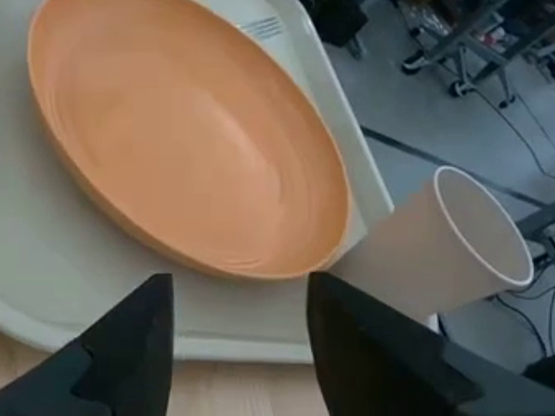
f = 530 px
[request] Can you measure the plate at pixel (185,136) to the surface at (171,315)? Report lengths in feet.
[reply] 0.9 feet or so.
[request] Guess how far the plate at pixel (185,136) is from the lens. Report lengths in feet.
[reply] Looks like 1.2 feet.
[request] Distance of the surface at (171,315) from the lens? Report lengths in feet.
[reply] 0.3 feet, roughly.
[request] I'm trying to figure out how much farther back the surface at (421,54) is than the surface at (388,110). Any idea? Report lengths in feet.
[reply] Estimated 2.0 feet.
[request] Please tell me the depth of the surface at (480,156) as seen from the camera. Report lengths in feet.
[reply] Maybe 10.6 feet.
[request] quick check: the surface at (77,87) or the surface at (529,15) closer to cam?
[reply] The surface at (77,87), I think.
